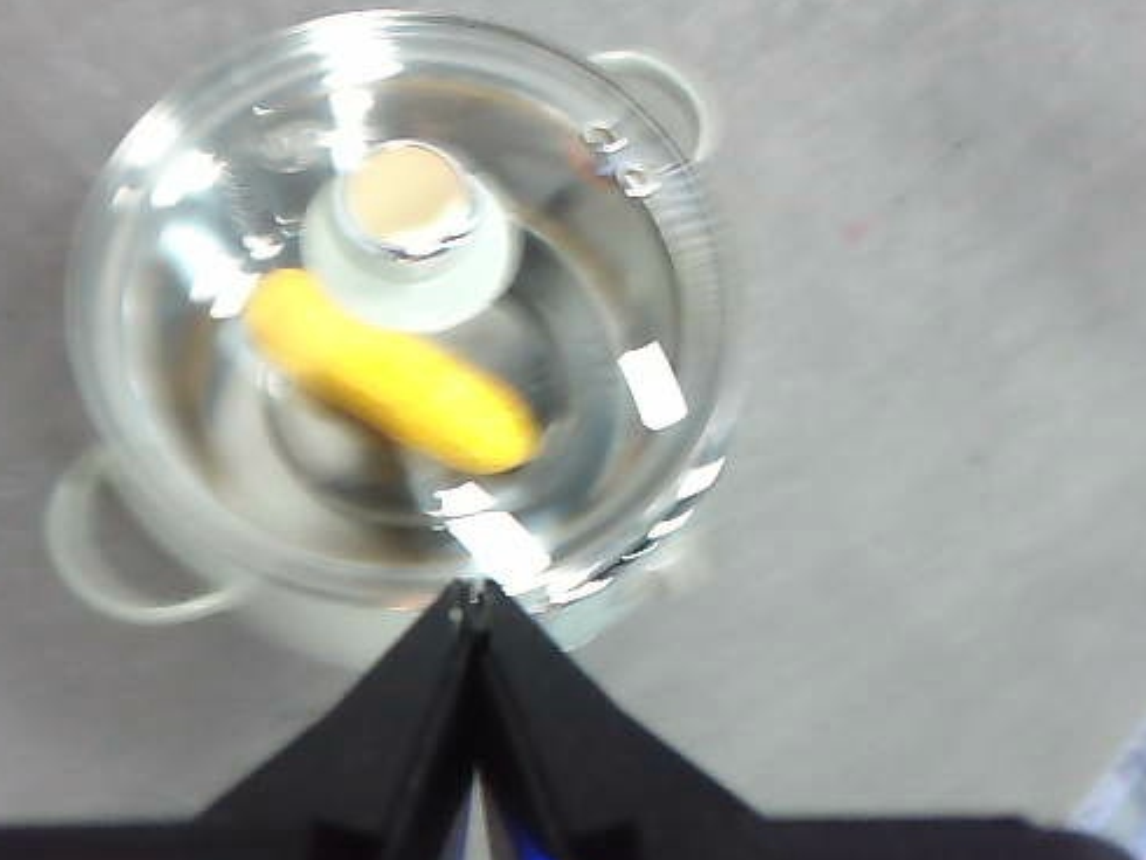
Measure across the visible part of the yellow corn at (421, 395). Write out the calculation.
Actual size: about 13.5 cm
Endpoints: (250, 294), (528, 459)
Apparent size = sqrt((528 - 250)^2 + (459 - 294)^2) = 323 px
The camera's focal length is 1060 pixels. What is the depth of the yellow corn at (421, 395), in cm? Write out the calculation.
Depth = focal length * actual size / apparent size = 1060 * 13.5 / 323 = 44.3 cm
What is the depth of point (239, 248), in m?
0.431
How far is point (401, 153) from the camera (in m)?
0.343
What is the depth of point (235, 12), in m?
0.603
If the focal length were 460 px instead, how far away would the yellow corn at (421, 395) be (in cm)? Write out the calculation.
Depth = focal length * actual size / apparent size = 460 * 13.5 / 323 = 19.2 cm
